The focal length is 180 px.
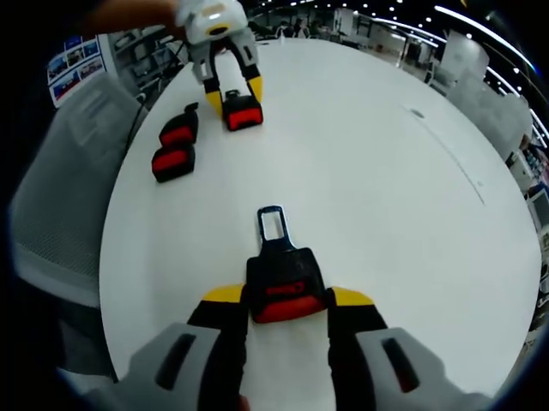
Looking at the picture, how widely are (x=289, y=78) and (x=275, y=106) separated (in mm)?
165

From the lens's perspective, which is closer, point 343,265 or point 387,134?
point 343,265

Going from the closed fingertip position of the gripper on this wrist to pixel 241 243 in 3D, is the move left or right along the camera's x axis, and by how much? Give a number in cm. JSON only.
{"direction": "left", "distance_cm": 3.6}

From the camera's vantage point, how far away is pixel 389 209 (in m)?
0.159

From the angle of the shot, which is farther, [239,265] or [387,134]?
[387,134]

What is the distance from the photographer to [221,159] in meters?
0.198

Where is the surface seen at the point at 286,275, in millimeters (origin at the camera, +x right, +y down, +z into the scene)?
(4, 41, 110)

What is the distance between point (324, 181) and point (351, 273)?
0.092 metres

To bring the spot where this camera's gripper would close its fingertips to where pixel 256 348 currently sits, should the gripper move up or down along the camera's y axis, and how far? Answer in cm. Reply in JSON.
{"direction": "down", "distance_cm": 3.9}

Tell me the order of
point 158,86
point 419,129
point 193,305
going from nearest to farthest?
point 193,305
point 419,129
point 158,86

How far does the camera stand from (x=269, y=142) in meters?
0.210

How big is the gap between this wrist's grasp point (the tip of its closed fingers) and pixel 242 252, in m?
0.047

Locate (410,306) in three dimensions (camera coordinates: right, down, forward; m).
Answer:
(0.112, 0.083, 0.110)

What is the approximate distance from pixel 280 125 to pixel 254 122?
0.037 metres

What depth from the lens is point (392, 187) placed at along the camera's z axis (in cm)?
17.4

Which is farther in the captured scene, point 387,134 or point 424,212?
point 387,134

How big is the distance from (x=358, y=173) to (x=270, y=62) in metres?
0.532

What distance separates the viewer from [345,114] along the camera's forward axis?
25.0 centimetres

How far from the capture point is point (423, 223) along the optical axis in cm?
14.9

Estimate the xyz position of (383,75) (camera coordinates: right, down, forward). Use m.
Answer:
(0.376, -0.488, 0.439)

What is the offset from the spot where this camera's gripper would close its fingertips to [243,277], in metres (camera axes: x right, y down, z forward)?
(-0.032, -0.010, 0.006)

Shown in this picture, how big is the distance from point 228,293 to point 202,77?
0.264 metres

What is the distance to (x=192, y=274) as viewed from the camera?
132 millimetres

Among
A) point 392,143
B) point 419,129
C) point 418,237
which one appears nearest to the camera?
point 418,237

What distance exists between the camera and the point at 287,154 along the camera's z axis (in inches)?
7.79

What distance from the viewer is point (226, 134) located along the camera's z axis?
223 millimetres

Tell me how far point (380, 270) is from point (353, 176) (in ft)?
0.328
